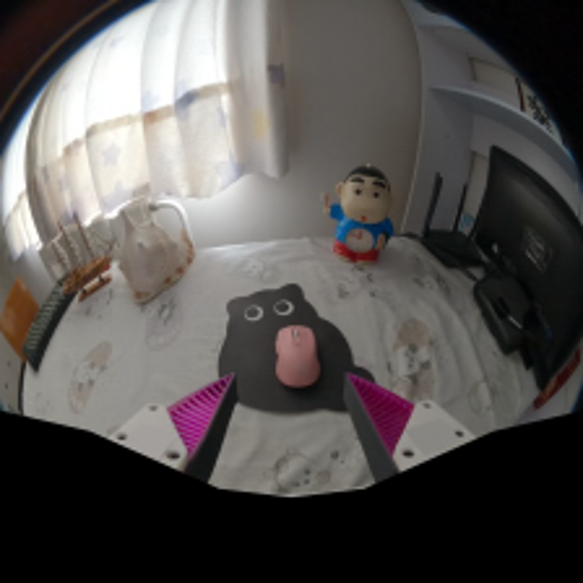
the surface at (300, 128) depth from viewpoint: 0.568 meters
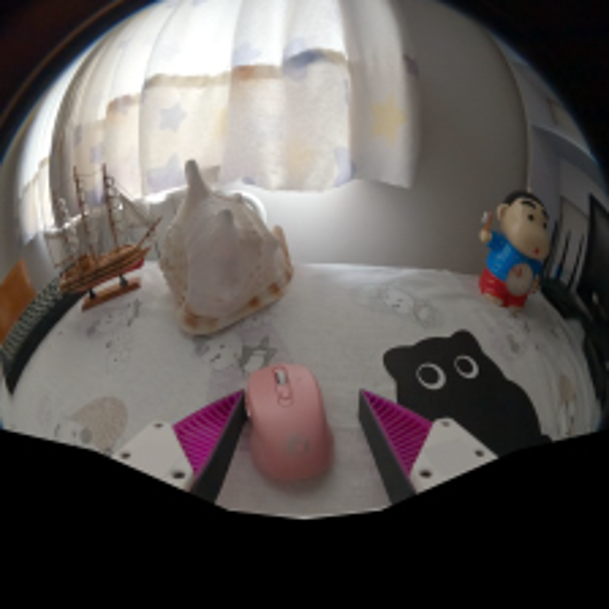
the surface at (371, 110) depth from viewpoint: 0.397 meters
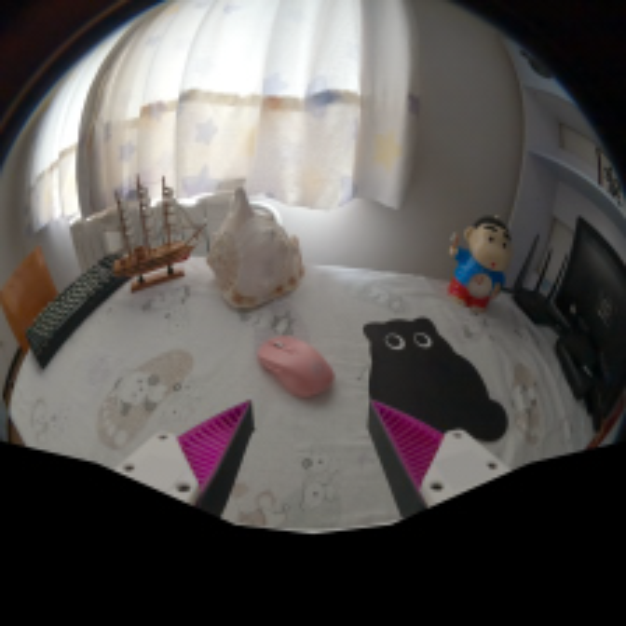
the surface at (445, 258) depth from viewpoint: 0.776 meters
